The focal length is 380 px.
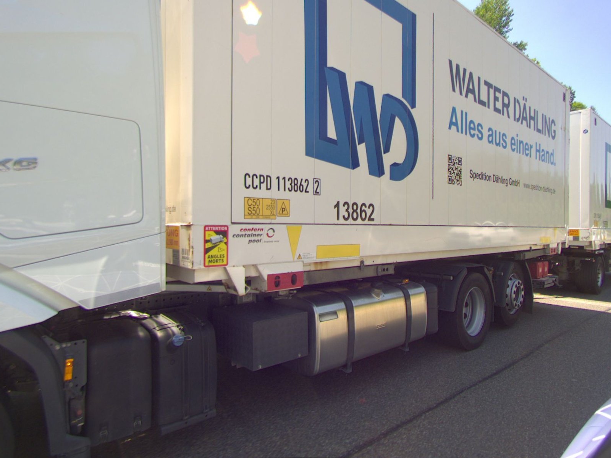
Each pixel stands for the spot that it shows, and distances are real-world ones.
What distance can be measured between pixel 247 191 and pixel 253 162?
0.21m

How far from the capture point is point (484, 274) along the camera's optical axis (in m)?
4.80

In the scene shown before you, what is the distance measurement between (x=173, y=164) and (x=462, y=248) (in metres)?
3.52

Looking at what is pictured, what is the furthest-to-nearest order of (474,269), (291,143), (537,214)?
(537,214), (474,269), (291,143)

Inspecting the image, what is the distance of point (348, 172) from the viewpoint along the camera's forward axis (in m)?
3.17

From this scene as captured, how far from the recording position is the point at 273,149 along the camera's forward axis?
2693 mm

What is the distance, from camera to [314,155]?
9.63 feet

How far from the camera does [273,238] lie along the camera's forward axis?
8.79ft

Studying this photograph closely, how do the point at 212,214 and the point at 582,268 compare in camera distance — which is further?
the point at 582,268

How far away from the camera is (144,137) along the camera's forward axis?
2.12 metres

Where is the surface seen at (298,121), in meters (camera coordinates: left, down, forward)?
(0.06, -0.77, 2.80)

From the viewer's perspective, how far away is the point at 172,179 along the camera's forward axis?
2.21m

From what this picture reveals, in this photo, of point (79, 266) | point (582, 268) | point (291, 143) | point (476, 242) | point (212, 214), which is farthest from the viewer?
point (582, 268)

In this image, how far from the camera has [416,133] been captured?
3787mm

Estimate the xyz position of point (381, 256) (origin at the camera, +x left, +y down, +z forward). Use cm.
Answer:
(-71, 25, 358)

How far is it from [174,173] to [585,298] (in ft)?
29.7

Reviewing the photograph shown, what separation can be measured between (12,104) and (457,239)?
4.06 m

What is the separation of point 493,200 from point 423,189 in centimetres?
157

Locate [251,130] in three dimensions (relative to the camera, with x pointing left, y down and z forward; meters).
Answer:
(0.37, -0.64, 2.56)

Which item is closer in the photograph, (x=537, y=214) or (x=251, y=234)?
(x=251, y=234)

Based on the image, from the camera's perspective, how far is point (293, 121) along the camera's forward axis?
109 inches

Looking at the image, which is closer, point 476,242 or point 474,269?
point 476,242

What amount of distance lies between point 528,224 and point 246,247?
190 inches
